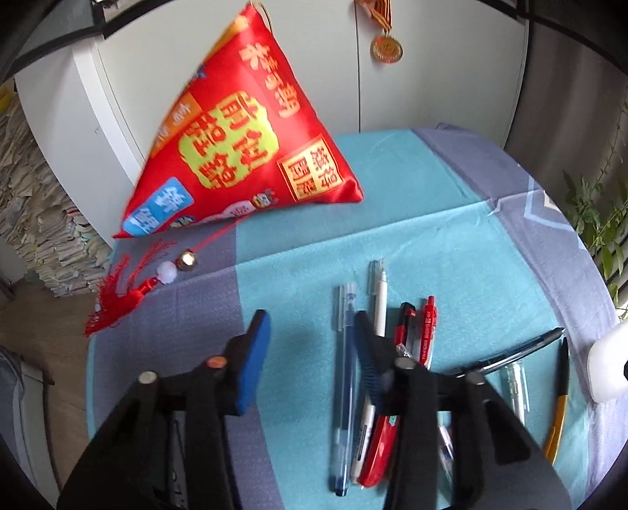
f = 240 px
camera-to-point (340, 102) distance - 438 millimeters
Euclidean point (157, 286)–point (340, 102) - 480 millimeters
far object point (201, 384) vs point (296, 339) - point (296, 339)
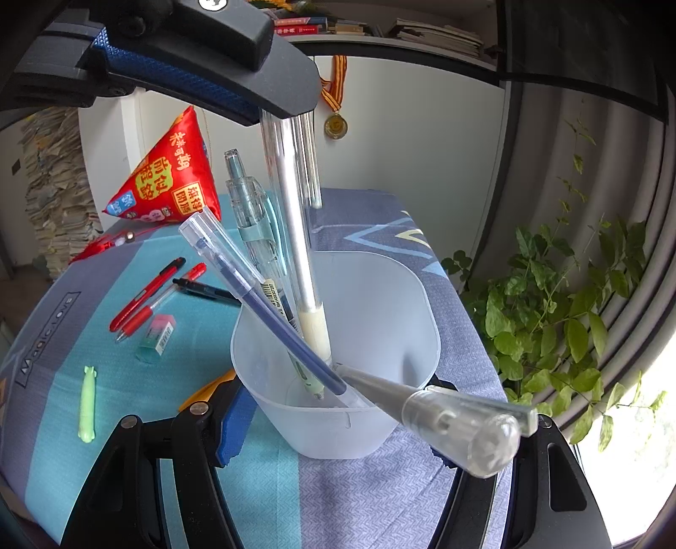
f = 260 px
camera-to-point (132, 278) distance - 252 millimeters
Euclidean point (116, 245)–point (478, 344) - 509 millimeters
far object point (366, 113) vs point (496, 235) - point (496, 235)
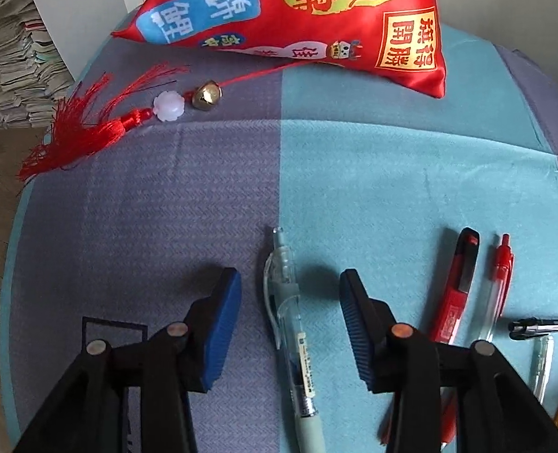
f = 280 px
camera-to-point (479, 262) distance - 132 millimeters
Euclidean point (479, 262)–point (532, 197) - 84 millimeters
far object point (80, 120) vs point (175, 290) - point (80, 120)
